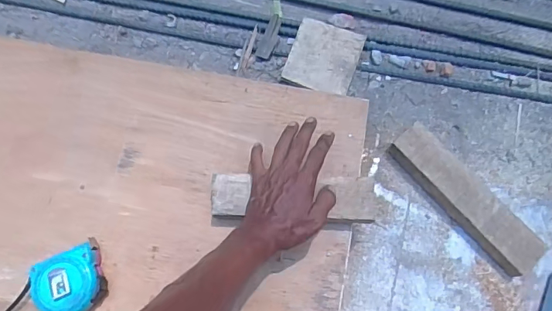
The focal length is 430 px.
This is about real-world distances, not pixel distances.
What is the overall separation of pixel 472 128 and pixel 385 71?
162 millimetres

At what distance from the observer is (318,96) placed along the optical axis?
0.627m

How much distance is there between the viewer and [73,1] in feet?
2.457

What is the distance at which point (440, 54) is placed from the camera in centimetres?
70.5

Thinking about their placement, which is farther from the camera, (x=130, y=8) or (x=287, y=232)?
(x=130, y=8)

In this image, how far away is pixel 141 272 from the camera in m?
0.552

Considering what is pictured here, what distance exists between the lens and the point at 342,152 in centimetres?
59.6

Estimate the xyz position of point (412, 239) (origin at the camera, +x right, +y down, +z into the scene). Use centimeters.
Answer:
(19.7, 12.1, 62.8)

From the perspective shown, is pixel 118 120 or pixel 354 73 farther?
pixel 354 73

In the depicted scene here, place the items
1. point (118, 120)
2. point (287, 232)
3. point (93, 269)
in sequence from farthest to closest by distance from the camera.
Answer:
point (118, 120)
point (93, 269)
point (287, 232)

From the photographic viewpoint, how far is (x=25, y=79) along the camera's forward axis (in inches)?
24.84

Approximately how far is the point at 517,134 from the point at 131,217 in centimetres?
58.4

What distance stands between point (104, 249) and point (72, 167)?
124mm

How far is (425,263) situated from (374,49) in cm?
34.2

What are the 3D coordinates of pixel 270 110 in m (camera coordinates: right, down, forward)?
(-0.008, -0.064, 0.619)

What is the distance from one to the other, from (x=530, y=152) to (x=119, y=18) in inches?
27.44

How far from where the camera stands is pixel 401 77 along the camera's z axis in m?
0.700

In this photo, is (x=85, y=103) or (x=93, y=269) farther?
(x=85, y=103)

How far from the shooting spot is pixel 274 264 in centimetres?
55.3

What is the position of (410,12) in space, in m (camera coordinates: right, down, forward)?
(0.226, -0.239, 0.728)

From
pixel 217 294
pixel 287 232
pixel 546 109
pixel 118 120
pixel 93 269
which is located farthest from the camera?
pixel 546 109

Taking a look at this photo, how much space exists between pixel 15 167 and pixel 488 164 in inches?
26.89

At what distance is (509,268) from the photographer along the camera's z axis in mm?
594
